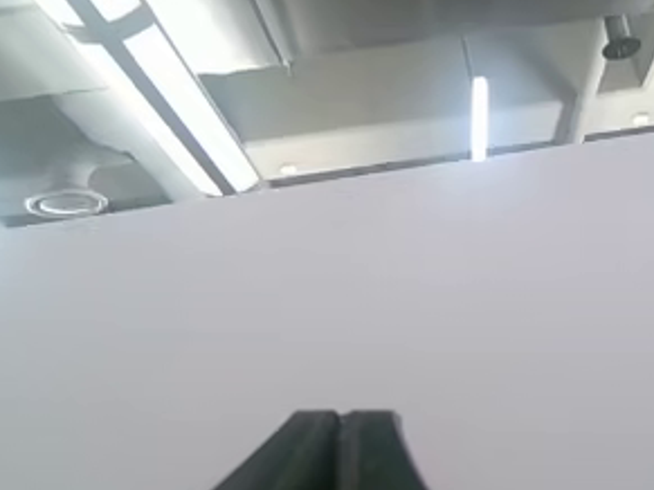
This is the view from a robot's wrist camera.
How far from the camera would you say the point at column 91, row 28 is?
Depth: 2284mm.

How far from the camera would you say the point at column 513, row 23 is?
Depth: 2719mm.

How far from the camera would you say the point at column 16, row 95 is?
Depth: 2971mm.

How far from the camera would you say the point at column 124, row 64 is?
Depth: 2461mm.

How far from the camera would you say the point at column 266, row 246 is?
Depth: 560mm.

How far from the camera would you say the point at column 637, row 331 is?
Depth: 504mm.

